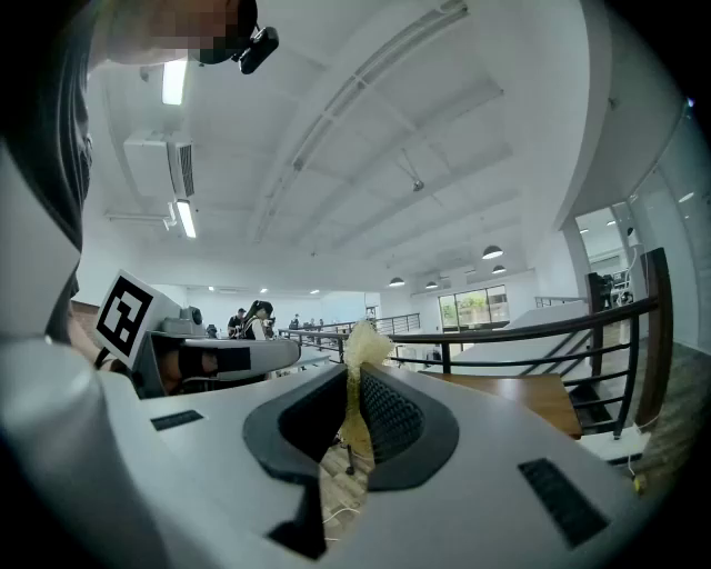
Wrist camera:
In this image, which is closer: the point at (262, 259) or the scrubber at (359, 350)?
scrubber at (359, 350)
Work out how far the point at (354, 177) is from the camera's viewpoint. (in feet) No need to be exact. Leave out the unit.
9
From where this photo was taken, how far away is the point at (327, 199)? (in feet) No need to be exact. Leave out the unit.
11
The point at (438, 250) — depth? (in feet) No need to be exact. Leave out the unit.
20
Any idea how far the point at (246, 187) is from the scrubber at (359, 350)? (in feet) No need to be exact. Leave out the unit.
12
